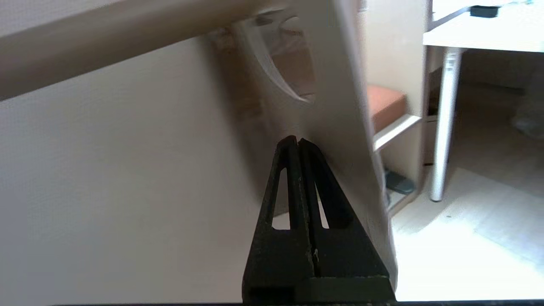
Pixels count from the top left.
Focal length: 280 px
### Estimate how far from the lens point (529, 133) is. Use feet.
4.5

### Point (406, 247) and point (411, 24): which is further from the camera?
point (406, 247)

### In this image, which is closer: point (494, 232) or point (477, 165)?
point (494, 232)

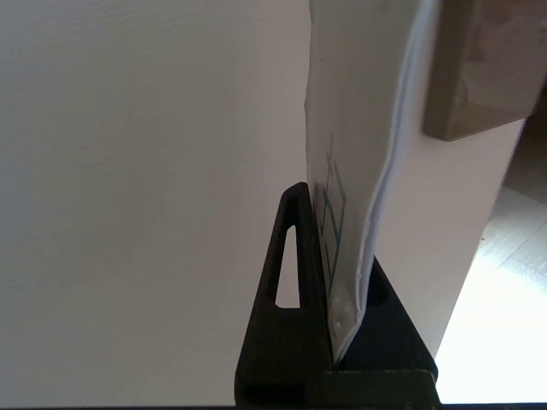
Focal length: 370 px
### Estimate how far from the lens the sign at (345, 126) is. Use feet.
0.3

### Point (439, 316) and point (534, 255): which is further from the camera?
point (534, 255)

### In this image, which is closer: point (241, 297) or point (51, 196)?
point (51, 196)

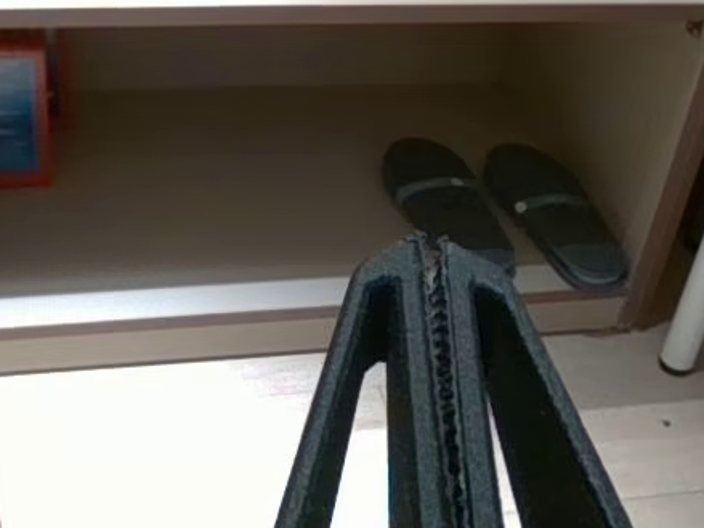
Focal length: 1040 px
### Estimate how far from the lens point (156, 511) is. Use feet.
3.3

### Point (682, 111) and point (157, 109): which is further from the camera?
point (157, 109)

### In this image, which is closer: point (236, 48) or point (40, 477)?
point (40, 477)

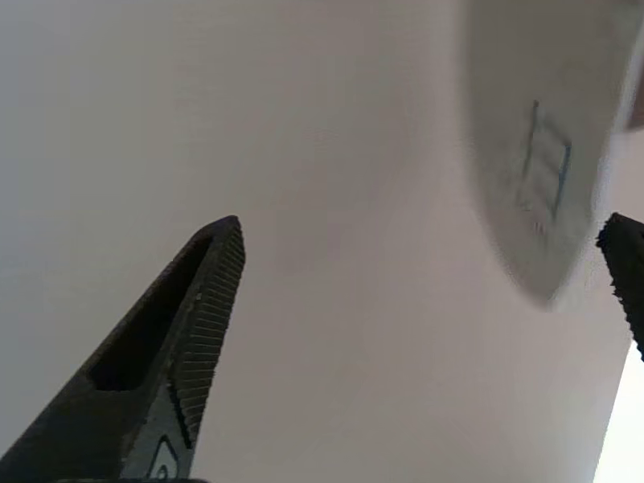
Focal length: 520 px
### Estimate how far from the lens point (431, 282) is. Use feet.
0.9

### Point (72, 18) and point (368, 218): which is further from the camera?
point (368, 218)

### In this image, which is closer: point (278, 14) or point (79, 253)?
point (278, 14)

